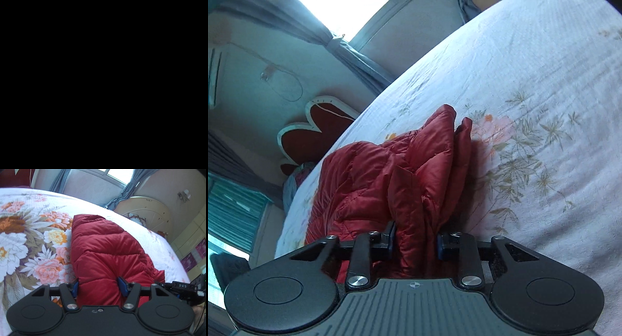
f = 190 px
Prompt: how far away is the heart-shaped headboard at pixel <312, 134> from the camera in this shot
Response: roughly 1.653 meters

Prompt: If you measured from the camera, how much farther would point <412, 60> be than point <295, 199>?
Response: roughly 0.260 meters

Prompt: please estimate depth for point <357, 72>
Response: roughly 1.140 meters

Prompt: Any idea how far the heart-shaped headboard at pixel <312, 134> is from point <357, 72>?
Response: roughly 0.847 meters

